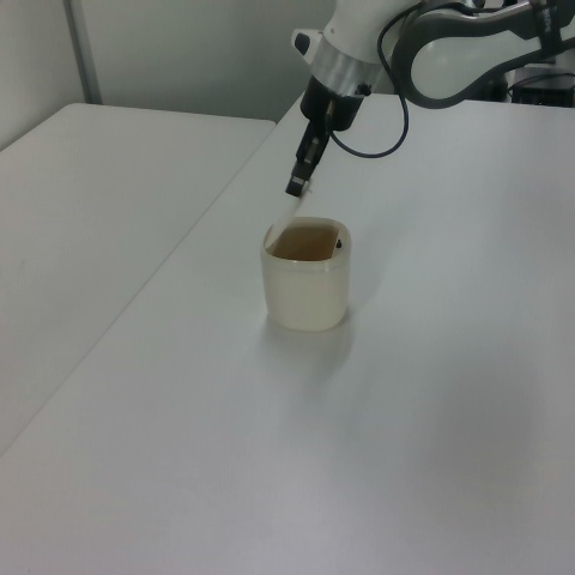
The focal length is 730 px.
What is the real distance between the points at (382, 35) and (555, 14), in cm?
19.5
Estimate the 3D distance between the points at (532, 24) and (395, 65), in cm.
14.4
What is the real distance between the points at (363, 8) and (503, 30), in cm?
16.5
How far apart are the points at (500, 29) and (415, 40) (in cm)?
8.7
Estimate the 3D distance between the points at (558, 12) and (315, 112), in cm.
30.9
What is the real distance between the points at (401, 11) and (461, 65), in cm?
12.0
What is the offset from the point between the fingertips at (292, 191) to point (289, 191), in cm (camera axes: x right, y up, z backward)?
-0.6, -0.2, 1.3
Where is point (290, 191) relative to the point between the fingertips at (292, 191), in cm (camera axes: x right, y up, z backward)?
-0.4, -0.2, 1.4
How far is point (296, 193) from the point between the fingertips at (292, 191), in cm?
1.5
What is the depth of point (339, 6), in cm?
86.3
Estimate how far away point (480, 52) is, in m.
0.772
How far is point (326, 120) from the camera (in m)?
0.942
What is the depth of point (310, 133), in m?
0.958
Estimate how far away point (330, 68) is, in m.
0.896
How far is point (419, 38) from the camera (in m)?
0.780
